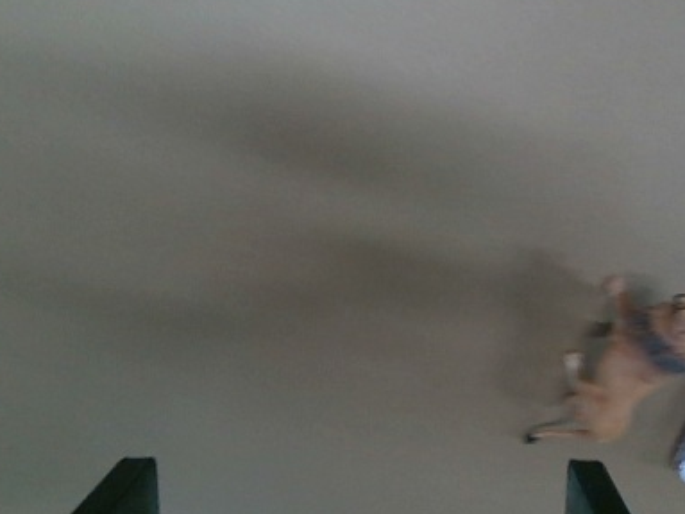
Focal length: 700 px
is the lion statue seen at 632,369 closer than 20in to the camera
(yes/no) yes
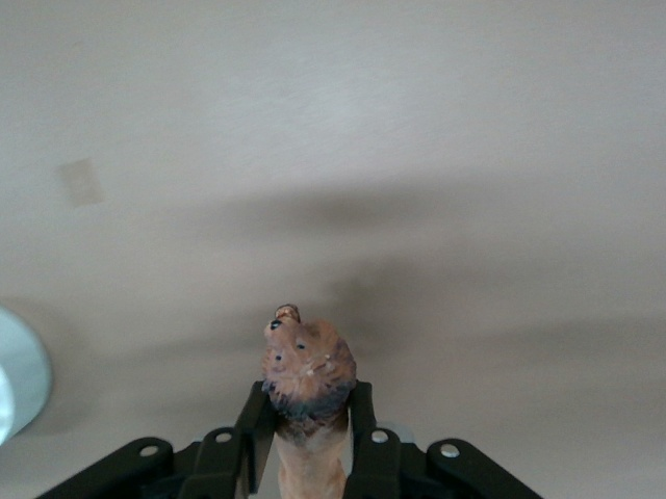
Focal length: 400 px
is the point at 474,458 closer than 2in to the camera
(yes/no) no
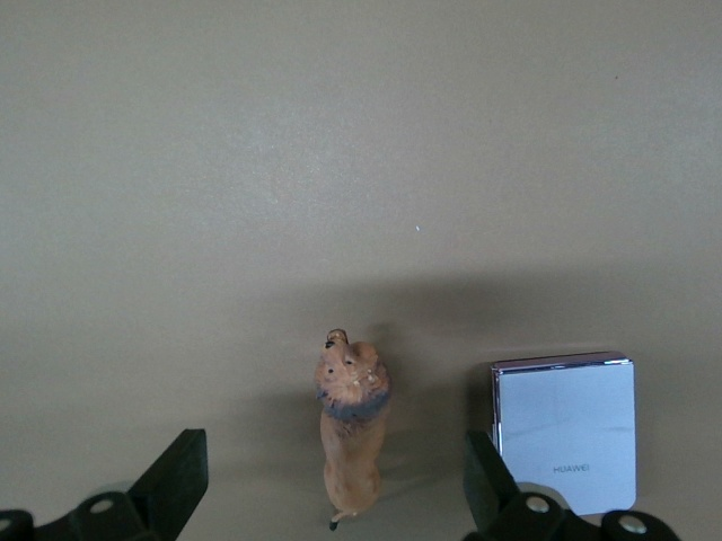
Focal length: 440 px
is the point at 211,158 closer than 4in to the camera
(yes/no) no
